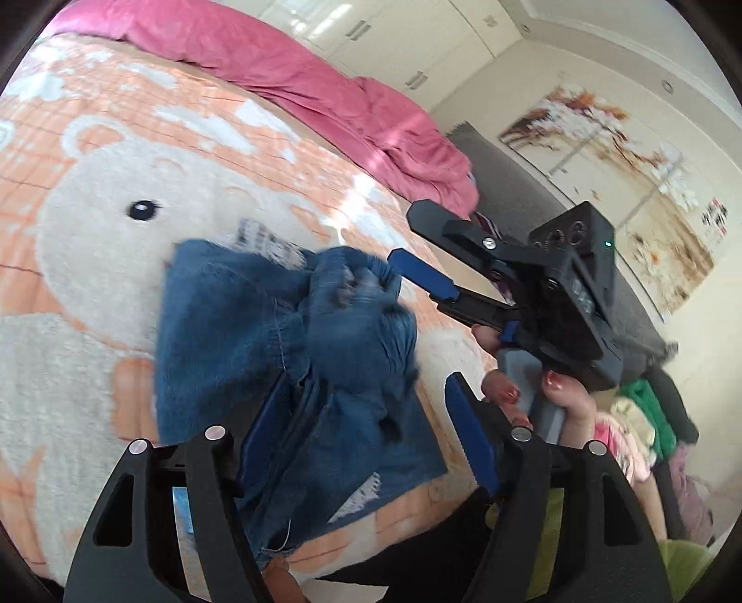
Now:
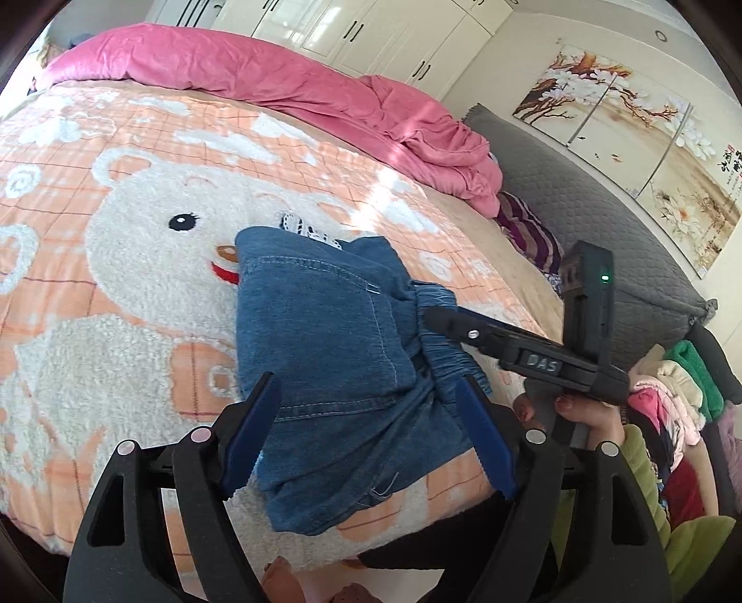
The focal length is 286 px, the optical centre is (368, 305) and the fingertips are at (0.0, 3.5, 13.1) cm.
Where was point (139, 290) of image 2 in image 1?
[85, 288]
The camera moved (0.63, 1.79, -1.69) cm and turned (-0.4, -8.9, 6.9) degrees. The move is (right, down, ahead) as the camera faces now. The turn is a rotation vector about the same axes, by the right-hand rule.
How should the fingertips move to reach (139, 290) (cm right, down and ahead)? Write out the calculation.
Match in image 1: (85, 288)
Lens distortion: too large to triangulate
Estimated depth ≈ 14.3 cm
Right of the camera ≈ -15.1 cm
Down from the camera ≈ -1.0 cm
From the fingertips = (right, down, depth) - fingertips = (-15.1, -1.0, 14.3) - (0.0, 3.5, 13.1) = (-15.1, -4.5, 1.2) cm
Between the fingers? no
